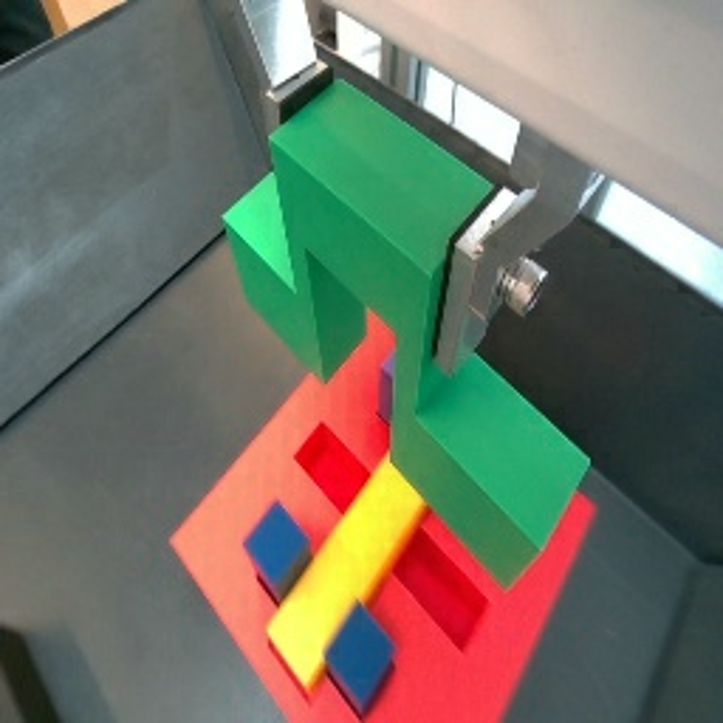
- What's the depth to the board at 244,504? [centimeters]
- roughly 34.0 cm
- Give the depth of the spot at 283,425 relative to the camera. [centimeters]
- roughly 36.8 cm
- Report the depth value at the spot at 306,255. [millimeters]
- roughly 156 mm
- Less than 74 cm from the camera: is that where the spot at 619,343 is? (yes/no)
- yes
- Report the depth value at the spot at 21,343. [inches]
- roughly 17.0 in
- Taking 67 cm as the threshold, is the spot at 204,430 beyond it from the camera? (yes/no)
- no
